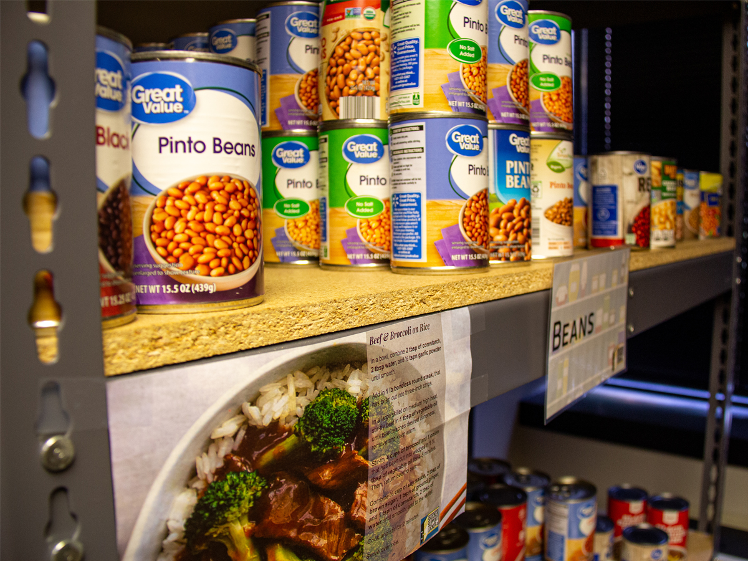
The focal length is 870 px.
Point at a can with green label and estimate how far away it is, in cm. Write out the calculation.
Pixel: (354, 194)
Opposite edges: (352, 119), (355, 267)
Span in pixels = √((355 − 352)² + (267 − 119)²) = 148 px
Actual span ≈ 10.3 cm
Depth = focal length × actual span ÷ span in pixels = 870 × 10.3 ÷ 148 = 60.5 cm
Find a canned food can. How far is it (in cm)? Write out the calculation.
Pixel: (115, 177)
Opposite edges: (110, 29), (115, 325)
Span in pixels = √((115 − 110)² + (325 − 29)²) = 296 px
Actual span ≈ 12.0 cm
Depth = focal length × actual span ÷ span in pixels = 870 × 12.0 ÷ 296 = 35.3 cm
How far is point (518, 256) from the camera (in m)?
0.63
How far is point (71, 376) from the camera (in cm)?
32.9
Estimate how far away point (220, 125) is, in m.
0.40
